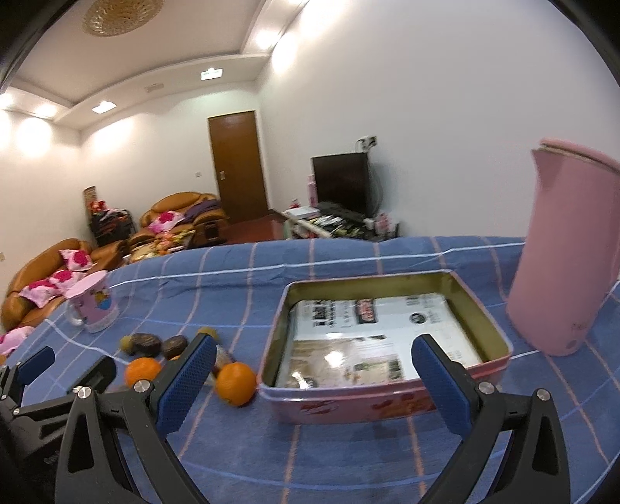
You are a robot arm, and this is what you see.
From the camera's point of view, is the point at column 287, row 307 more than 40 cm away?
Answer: no
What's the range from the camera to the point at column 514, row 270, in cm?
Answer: 25.9
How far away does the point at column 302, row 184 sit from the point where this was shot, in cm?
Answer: 284.4
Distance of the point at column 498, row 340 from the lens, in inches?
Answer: 5.9
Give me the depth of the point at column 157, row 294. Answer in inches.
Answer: 14.0
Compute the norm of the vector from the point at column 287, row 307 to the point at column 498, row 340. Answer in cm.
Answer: 21.7
